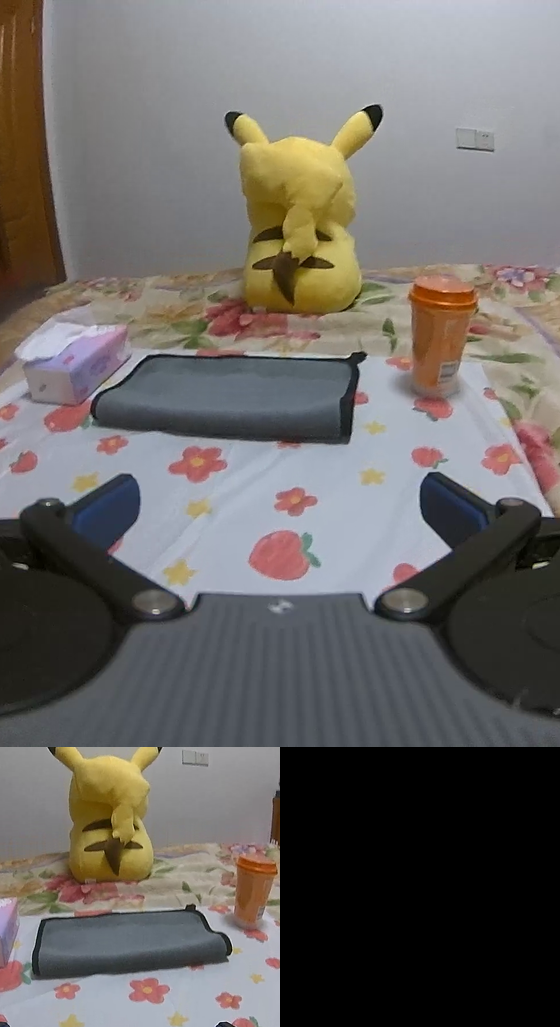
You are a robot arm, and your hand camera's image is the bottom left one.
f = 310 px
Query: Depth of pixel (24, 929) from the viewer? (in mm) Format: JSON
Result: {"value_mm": 530}
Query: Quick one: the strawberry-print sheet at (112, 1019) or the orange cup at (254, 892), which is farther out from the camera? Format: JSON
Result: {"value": "orange cup"}
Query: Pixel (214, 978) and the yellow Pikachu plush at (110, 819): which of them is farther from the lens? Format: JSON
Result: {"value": "yellow Pikachu plush at (110, 819)"}
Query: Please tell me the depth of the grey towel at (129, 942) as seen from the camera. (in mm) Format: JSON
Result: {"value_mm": 468}
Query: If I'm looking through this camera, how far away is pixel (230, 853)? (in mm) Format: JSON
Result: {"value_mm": 1122}
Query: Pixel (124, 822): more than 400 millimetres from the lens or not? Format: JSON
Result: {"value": true}
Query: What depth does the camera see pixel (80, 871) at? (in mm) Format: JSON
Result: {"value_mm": 807}
